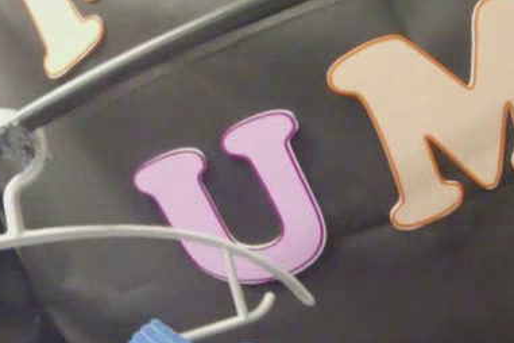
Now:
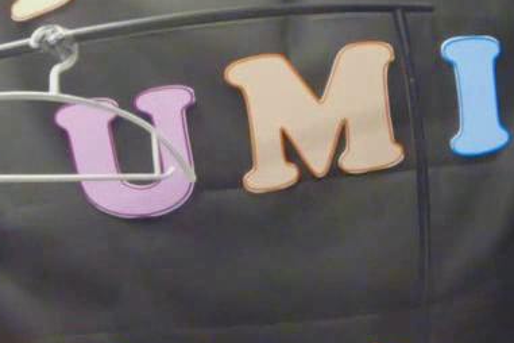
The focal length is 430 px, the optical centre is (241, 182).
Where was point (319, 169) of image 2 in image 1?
[488, 178]
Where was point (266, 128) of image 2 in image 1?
[404, 141]
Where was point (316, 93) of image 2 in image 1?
[460, 76]
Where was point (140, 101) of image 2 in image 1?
[229, 143]
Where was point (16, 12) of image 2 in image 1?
[50, 68]
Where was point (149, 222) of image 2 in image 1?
[280, 285]
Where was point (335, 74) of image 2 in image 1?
[478, 44]
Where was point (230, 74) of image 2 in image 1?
[335, 79]
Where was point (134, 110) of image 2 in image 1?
[225, 155]
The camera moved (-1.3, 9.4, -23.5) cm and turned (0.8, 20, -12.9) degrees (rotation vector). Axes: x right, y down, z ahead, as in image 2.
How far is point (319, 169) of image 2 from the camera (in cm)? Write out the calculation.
In image 1: (488, 178)
Lens distortion: too large to triangulate
Estimated depth ≈ 88.7 cm
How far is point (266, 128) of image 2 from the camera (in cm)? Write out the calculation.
In image 1: (404, 141)
Lens distortion: too large to triangulate
Estimated depth ≈ 86.3 cm
